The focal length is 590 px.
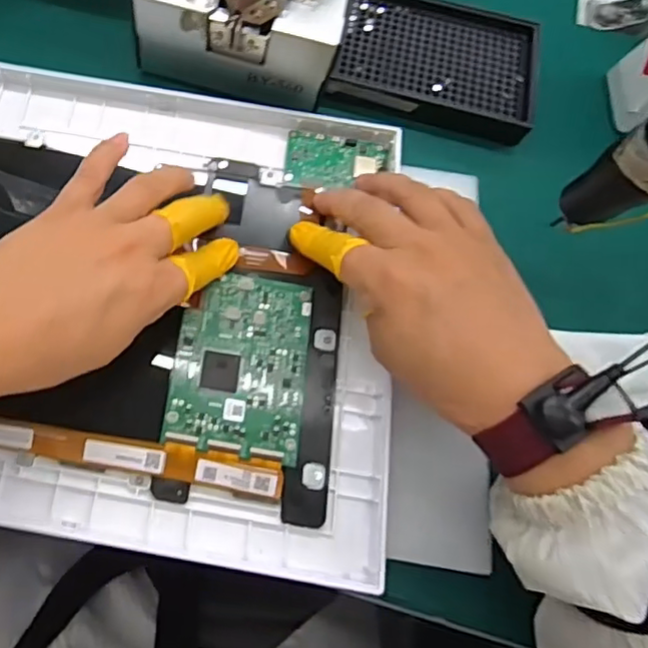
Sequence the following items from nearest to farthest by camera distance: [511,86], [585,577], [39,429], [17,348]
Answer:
1. [17,348]
2. [585,577]
3. [39,429]
4. [511,86]

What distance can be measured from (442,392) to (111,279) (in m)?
0.15

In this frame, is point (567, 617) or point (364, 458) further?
point (364, 458)

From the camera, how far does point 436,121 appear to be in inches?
15.80

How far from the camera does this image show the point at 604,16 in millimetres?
463

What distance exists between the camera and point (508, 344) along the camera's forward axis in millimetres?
288

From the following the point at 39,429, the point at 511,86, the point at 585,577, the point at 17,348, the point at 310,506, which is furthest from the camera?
the point at 511,86

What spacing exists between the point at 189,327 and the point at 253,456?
7.4 cm

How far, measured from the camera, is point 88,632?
430 millimetres

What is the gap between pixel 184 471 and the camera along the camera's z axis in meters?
0.31

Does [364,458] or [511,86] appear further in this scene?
[511,86]

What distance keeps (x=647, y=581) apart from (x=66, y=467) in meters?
0.25

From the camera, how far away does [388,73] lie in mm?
401

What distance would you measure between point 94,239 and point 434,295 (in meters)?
0.16

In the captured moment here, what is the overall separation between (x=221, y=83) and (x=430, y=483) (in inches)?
10.50

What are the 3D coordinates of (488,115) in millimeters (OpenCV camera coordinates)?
(107, -141, 406)

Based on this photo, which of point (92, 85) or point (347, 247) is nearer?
point (347, 247)

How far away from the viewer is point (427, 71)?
16.10 inches

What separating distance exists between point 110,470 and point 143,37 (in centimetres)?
25.4

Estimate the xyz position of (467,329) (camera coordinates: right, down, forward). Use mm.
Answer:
(60, -1, 285)

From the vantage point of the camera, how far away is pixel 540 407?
0.27m

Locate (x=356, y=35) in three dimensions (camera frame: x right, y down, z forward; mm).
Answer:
(23, -203, 399)

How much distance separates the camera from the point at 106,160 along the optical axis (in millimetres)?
288
